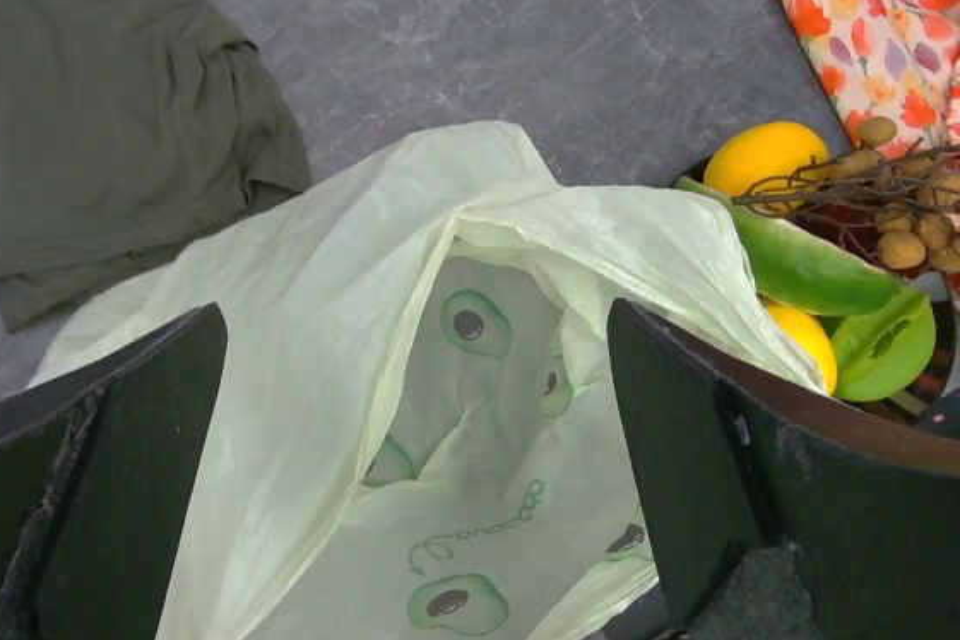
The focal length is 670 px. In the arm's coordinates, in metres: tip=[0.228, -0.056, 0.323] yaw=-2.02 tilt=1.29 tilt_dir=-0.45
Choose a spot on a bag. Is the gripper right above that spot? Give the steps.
Bag: pixel (414, 480)
Where the gripper would land: (410, 453)
Offset right in the picture ≈ 0.002 m
Offset up in the picture ≈ -0.017 m
Picture right, in the arm's axes = (cos(yaw), sin(yaw)) = (cos(-2.02), sin(-2.02)) = (-0.434, -0.901)
Picture up, in the arm's axes = (-sin(yaw), cos(yaw)) = (0.901, -0.434)
Move = offset right × picture right + offset up × picture up = 0.002 × (-0.434, -0.901) + (-0.017) × (0.901, -0.434) = (-0.016, 0.006) m
Goal = tip + move = (0.228, -0.056) + (-0.016, 0.006) = (0.212, -0.050) m
Length of the move = √((-0.016)² + 0.006²) = 0.017 m
Lined up (within 0.02 m)? 0.017 < 0.02, so yes
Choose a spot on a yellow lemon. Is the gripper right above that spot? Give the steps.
Yellow lemon: pixel (772, 148)
Where the gripper would land: (410, 453)
Offset right in the picture ≈ 0.242 m
Offset up in the picture ≈ 0.189 m
Picture right, in the arm's axes = (cos(yaw), sin(yaw)) = (cos(-2.02), sin(-2.02)) = (-0.434, -0.901)
Picture up, in the arm's axes = (-sin(yaw), cos(yaw)) = (0.901, -0.434)
Move = offset right × picture right + offset up × picture up = 0.242 × (-0.434, -0.901) + 0.189 × (0.901, -0.434) = (0.065, -0.300) m
Goal = tip + move = (0.228, -0.056) + (0.065, -0.300) = (0.293, -0.356) m
Length of the move = √(0.065² + (-0.300)²) = 0.307 m
Lined up (within 0.02 m)? 0.307 ≥ 0.02, so no
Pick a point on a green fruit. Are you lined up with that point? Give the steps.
Green fruit: pixel (801, 271)
Where the gripper would land: (410, 453)
Offset right in the picture ≈ 0.228 m
Offset up in the picture ≈ 0.093 m
Picture right, in the arm's axes = (cos(yaw), sin(yaw)) = (cos(-2.02), sin(-2.02)) = (-0.434, -0.901)
Picture up, in the arm's axes = (-sin(yaw), cos(yaw)) = (0.901, -0.434)
Move = offset right × picture right + offset up × picture up = 0.228 × (-0.434, -0.901) + 0.093 × (0.901, -0.434) = (-0.015, -0.246) m
Goal = tip + move = (0.228, -0.056) + (-0.015, -0.246) = (0.213, -0.302) m
Length of the move = √((-0.015)² + (-0.246)²) = 0.246 m
Lined up (within 0.02 m)? 0.246 ≥ 0.02, so no
